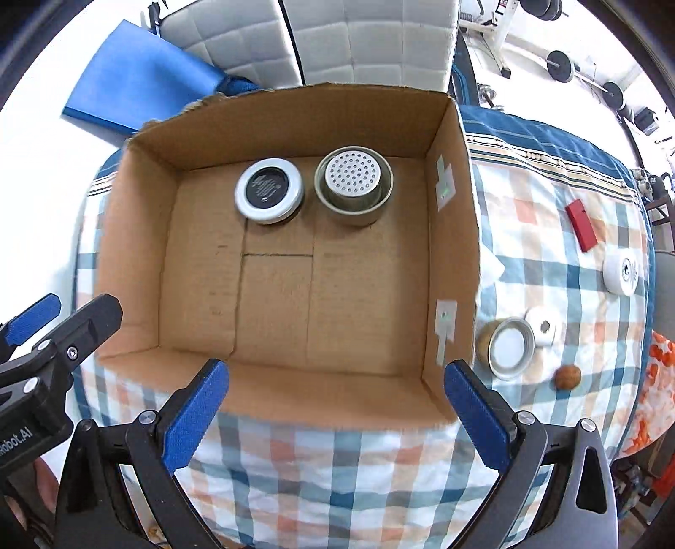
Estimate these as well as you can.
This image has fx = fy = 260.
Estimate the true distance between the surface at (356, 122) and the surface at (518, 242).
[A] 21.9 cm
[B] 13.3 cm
[A] 21.9 cm
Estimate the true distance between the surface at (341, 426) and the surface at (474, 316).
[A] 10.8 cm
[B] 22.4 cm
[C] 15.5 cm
[A] 10.8 cm
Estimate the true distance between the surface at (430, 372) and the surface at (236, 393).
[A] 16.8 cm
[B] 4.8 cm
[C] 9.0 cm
[A] 16.8 cm
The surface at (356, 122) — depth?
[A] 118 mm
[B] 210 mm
[B] 210 mm
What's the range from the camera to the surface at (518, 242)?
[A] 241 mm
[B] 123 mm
[A] 241 mm
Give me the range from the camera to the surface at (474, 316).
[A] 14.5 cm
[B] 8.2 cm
[A] 14.5 cm
